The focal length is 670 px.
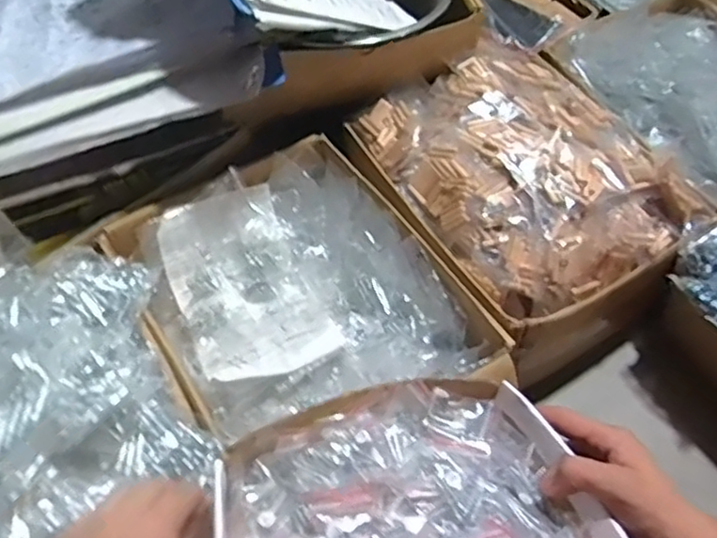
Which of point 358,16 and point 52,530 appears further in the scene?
point 358,16

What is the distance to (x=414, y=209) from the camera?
2.142 ft

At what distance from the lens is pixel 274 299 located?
65.3 centimetres

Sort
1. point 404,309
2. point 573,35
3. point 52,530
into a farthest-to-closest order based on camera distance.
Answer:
1. point 573,35
2. point 404,309
3. point 52,530

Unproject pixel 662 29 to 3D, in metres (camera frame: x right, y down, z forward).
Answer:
(0.358, -0.282, 0.765)

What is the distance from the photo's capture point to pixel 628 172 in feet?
2.117

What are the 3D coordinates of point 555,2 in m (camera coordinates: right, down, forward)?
(0.261, -0.352, 0.866)

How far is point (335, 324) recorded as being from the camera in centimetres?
62.6

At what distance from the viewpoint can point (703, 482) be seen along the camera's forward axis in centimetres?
61.4

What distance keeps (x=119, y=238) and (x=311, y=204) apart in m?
0.185

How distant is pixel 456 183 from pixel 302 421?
0.284 metres

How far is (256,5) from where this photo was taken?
0.525m

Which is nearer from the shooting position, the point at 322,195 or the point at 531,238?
the point at 531,238

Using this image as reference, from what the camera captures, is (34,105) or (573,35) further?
(573,35)

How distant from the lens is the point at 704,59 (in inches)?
29.02

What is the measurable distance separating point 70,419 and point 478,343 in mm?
338

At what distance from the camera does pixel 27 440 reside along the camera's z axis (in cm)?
45.0

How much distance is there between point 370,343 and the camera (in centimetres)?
62.0

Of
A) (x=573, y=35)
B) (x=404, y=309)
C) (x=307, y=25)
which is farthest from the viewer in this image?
(x=573, y=35)

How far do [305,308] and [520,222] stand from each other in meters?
0.219

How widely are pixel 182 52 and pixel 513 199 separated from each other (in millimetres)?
327

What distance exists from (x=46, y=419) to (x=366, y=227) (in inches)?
12.77

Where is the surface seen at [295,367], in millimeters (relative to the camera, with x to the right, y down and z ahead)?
(-54, 86, 585)
